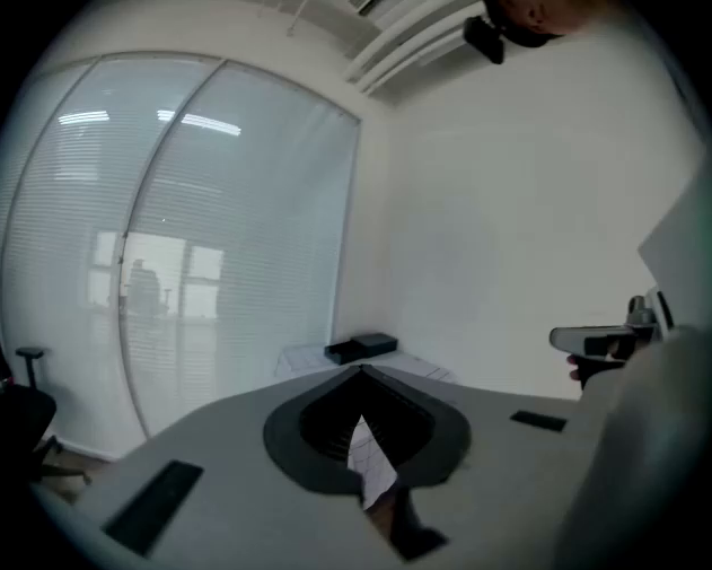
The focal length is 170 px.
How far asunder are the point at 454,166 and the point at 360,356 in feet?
3.808

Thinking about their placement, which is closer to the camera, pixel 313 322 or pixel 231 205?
pixel 231 205

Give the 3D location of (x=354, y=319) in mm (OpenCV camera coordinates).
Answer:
(-7, 217, 1040)

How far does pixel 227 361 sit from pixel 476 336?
1.125 meters

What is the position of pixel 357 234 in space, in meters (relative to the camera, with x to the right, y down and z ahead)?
(0.007, -0.320, 1.045)

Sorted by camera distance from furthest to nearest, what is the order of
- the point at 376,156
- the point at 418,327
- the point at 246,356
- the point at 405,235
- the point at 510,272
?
1. the point at 376,156
2. the point at 405,235
3. the point at 418,327
4. the point at 246,356
5. the point at 510,272

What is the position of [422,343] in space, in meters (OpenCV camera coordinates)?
(0.343, 0.303, 0.818)

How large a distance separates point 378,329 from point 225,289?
873 millimetres

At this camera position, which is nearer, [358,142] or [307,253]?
[307,253]

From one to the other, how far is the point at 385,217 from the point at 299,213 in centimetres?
60.2

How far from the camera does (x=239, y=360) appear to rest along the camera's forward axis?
66.8 centimetres

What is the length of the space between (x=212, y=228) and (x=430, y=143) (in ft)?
4.491

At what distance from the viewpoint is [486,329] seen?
0.615m

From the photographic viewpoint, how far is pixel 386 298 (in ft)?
3.445

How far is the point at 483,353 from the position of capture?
0.603 metres

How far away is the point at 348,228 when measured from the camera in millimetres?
1004

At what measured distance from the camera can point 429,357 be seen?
0.776 m

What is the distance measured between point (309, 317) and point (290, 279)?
23.1cm

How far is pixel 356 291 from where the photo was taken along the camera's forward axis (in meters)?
1.042

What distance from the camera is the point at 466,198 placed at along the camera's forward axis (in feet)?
2.391

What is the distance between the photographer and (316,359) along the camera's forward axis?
78.8cm

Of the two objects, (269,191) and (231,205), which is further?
(269,191)

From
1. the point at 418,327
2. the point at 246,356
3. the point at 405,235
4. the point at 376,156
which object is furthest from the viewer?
the point at 376,156
